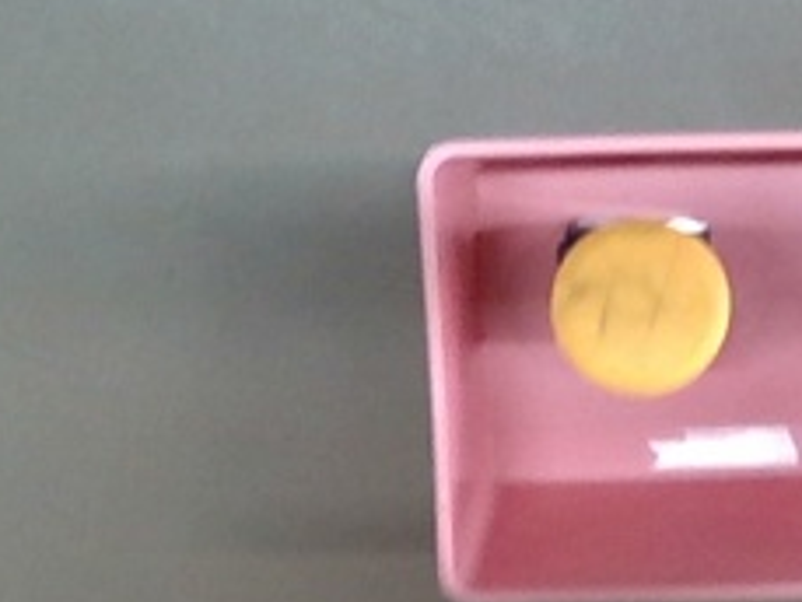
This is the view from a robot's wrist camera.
**Imagine arms parked at each side of the frame. Which arm, right or left, would need to stretch less to reach the yellow button @ x=639, y=299?**
Right

**Hooking the yellow button @ x=639, y=299 and towing it rightward across the picture would take it which way, toward the centre or away from the centre?**
Away from the centre

